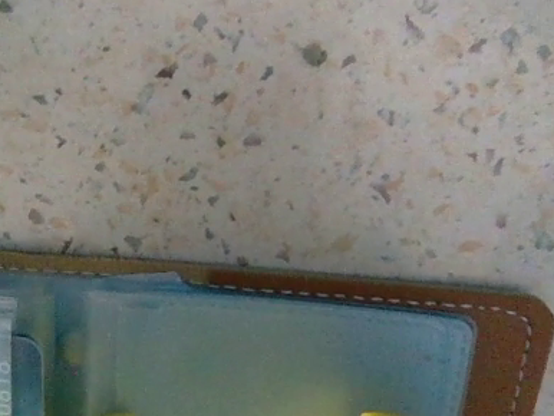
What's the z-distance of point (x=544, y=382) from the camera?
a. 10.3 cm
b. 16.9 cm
a.
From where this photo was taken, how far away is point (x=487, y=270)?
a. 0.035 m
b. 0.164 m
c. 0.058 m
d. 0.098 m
d.
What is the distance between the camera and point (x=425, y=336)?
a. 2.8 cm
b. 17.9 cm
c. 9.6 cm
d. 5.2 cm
c.
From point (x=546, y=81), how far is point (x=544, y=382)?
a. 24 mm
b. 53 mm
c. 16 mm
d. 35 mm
b.
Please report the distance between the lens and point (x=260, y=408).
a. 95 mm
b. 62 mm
a.
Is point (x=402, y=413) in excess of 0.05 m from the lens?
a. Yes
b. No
a.
